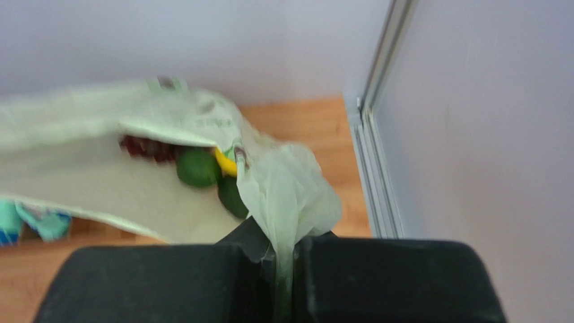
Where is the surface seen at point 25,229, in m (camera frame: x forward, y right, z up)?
(0.495, -0.446, -0.120)

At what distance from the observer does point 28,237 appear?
50.0cm

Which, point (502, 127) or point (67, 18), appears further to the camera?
point (67, 18)

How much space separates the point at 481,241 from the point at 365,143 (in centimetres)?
32.9

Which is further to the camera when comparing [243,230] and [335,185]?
[335,185]

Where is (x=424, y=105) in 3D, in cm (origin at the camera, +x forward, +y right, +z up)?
(41.9, 20.5, 8.1)

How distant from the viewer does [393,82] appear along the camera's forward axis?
1.698 ft

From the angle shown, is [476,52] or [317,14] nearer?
[476,52]

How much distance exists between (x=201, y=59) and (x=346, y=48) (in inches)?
10.00

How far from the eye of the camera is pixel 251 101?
2.020 feet

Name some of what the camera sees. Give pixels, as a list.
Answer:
- fake fruits (202, 172)
- yellow lemon (227, 164)

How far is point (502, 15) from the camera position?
0.859 ft

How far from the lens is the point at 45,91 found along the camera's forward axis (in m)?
0.532

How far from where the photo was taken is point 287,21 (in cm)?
44.8

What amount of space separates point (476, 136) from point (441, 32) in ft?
0.468

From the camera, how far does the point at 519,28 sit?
0.246 metres

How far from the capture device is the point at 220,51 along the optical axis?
487 mm

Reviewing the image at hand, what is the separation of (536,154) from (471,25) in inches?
6.00
